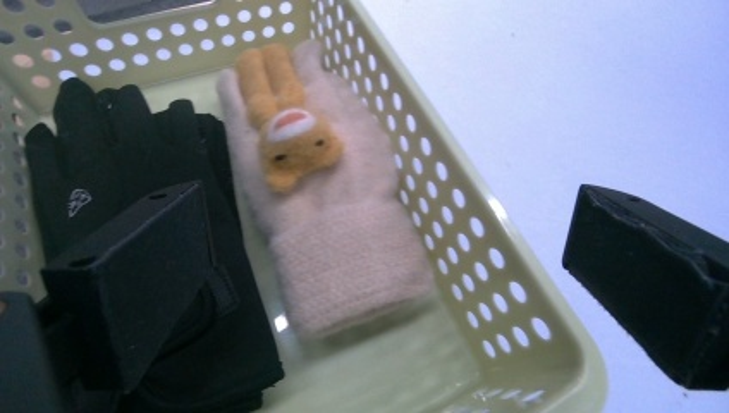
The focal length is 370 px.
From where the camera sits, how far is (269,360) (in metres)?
0.16

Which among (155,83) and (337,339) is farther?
(155,83)

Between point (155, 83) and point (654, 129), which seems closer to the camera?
point (155, 83)

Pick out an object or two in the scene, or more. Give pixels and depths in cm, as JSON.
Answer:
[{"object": "pale yellow perforated basket", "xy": [516, 284], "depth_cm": 14.3}, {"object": "orange bunny", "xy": [298, 150], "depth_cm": 17.6}]

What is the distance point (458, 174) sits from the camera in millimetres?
157

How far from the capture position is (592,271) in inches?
3.24

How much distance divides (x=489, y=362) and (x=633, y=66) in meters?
0.31

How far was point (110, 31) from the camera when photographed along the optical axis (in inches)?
9.12

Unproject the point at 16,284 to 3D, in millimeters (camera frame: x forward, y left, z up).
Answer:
(173, 163, -36)

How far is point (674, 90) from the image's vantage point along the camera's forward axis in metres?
0.32

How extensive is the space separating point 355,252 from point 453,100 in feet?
0.55

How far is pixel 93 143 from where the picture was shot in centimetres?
20.5

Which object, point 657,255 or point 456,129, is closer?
point 657,255

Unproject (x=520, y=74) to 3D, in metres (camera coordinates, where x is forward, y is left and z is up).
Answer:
(0.309, -0.129, 0.110)

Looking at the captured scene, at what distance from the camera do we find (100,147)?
0.20 metres

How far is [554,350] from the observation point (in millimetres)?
134

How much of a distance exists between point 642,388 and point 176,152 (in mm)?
284

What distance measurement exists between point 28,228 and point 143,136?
7.5 centimetres
